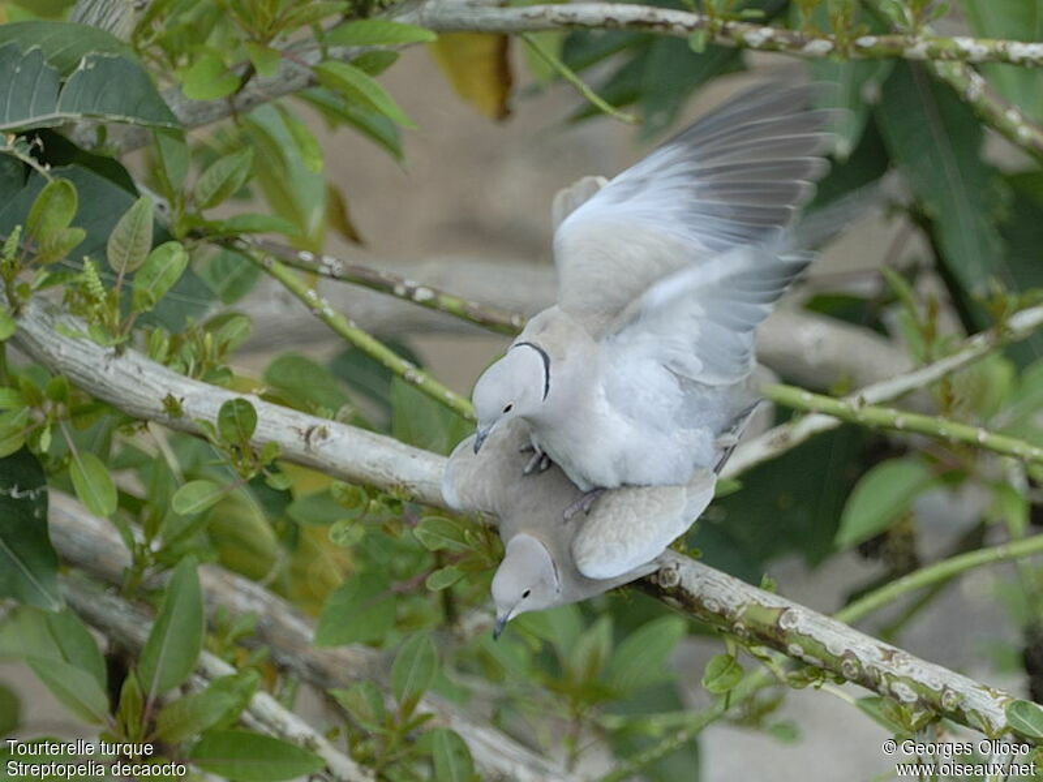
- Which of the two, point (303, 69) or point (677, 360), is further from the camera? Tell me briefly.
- The farther one is point (303, 69).
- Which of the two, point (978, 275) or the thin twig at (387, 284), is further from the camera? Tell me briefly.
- The farther one is point (978, 275).
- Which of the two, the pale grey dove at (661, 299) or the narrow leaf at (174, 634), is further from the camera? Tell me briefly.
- The farther one is the narrow leaf.
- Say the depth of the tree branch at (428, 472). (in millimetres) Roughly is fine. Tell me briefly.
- 1141mm or so.
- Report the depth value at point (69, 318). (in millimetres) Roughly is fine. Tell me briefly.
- 1171mm.
